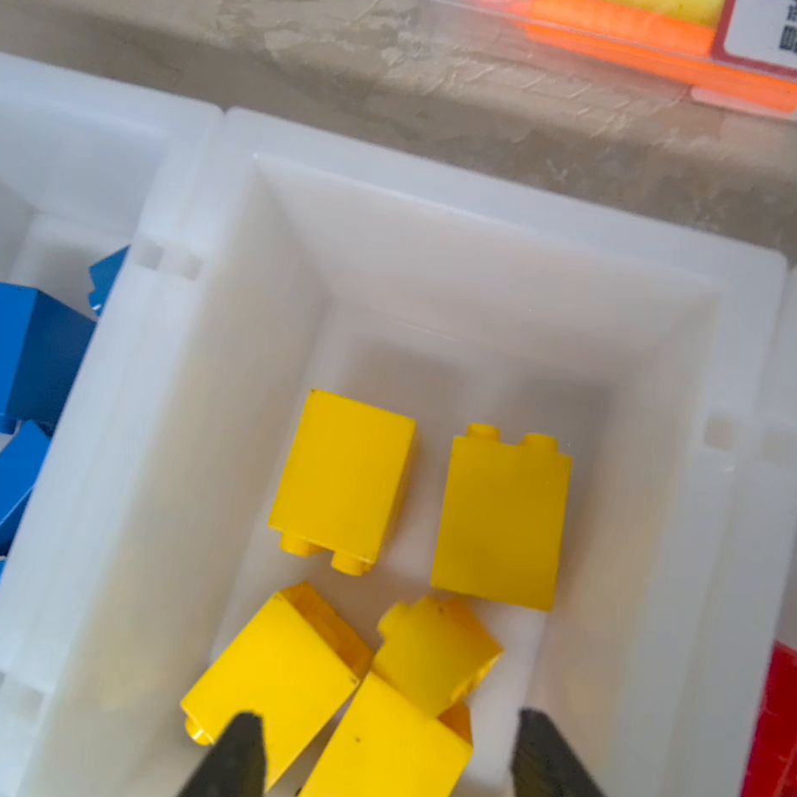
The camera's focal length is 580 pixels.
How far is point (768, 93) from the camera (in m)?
0.189
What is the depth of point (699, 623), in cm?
10.3
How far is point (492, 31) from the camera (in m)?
0.210
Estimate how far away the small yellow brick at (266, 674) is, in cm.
15.0
